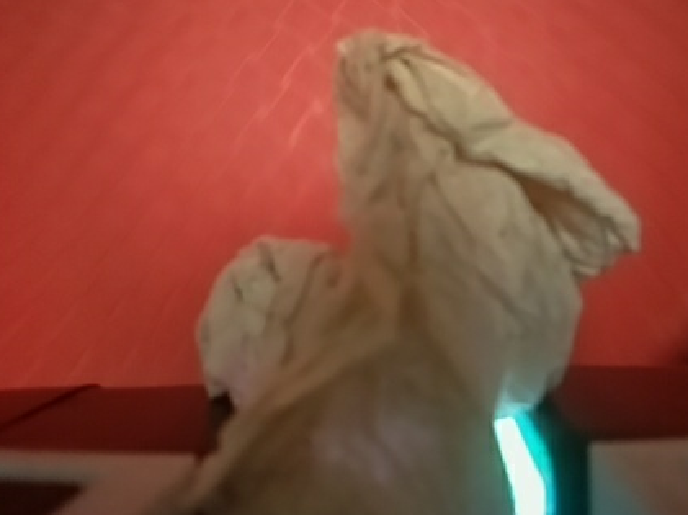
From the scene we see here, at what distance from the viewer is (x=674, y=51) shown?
122 millimetres

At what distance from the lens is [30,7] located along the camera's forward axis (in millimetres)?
126

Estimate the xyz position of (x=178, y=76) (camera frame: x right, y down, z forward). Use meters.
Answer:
(-0.040, -0.043, 0.128)

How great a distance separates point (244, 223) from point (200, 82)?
0.035m

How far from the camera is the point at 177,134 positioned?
0.130 meters

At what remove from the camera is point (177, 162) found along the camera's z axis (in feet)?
0.430

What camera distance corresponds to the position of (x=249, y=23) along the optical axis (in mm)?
125

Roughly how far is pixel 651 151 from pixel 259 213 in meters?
0.097

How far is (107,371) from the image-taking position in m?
0.139

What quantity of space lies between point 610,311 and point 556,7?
0.076 metres

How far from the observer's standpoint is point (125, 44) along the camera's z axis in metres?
0.127

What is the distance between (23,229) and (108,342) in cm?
3.5

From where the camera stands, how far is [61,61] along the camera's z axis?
0.421ft

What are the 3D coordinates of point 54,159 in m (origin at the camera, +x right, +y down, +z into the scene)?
(-0.071, -0.024, 0.132)

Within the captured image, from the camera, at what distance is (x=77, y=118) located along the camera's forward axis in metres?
0.130

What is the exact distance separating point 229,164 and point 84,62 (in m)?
0.043

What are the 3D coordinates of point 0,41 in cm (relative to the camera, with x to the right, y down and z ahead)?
(-8.5, -5.3, 12.8)
